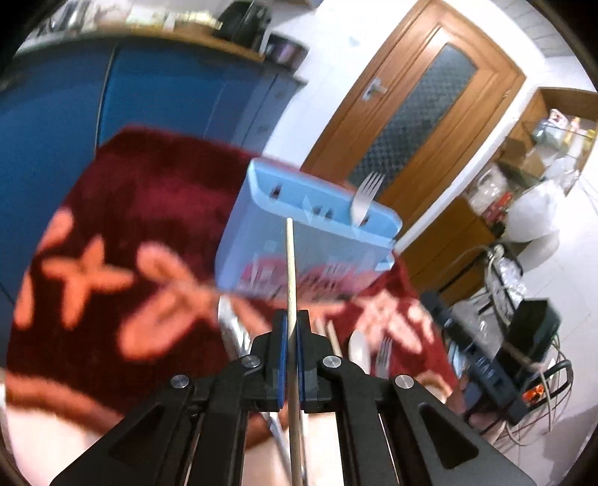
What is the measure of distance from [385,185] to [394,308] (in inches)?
50.22

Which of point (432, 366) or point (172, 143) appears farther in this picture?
point (172, 143)

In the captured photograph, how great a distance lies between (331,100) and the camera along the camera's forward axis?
118.4 centimetres

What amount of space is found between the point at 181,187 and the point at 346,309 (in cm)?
27.5

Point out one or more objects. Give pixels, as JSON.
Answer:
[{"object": "pale wooden chopstick", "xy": [289, 269]}]

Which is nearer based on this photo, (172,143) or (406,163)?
(172,143)

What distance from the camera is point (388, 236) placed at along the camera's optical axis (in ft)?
0.903

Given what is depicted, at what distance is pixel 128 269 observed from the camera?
190 millimetres

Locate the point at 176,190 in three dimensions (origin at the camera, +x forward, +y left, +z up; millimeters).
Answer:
(272, 157, 87)

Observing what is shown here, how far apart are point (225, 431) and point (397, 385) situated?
0.055 m

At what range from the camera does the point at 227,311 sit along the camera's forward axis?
0.195 metres

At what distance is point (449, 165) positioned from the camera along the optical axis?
1.143m

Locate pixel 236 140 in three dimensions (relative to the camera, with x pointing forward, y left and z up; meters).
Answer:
(1.037, 0.289, 0.583)

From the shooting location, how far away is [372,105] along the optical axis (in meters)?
1.122

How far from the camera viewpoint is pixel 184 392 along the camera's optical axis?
60 millimetres

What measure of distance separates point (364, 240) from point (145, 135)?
1.352ft

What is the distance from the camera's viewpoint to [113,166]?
237mm

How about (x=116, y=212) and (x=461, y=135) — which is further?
(x=461, y=135)
